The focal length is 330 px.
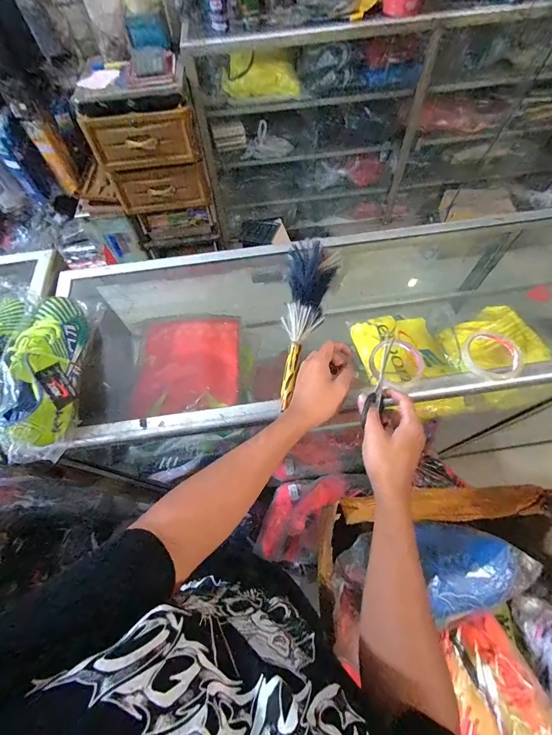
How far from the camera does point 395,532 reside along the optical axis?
39.5 centimetres

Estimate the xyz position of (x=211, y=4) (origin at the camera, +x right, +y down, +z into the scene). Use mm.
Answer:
(-226, -1284, 1153)

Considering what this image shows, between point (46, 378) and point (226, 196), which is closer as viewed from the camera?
point (46, 378)

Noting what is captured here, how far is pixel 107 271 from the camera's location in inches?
26.91

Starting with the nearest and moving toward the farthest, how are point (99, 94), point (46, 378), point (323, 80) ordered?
point (46, 378), point (99, 94), point (323, 80)

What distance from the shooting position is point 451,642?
56.4cm

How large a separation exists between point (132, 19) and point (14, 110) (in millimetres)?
636

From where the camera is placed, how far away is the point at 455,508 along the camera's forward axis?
0.689 metres

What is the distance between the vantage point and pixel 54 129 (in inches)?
58.55

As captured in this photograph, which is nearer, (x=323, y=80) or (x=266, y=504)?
(x=266, y=504)

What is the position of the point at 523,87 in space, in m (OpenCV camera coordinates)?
(1.102, -1.252, 1.455)

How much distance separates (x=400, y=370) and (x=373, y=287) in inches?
22.44

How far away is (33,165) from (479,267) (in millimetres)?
2025

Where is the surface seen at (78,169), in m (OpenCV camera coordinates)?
(-0.968, -0.970, 1.600)

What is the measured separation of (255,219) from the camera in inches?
70.67

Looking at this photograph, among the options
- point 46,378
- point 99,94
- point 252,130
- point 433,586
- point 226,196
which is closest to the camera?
point 46,378

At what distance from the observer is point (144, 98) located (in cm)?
122.0

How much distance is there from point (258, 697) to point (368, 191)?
2.075m

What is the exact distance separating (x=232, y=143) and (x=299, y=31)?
0.478 meters

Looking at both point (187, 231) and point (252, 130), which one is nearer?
point (252, 130)

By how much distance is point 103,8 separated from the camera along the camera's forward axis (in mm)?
1272

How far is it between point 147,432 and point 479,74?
2059 mm

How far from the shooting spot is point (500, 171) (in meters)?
1.791
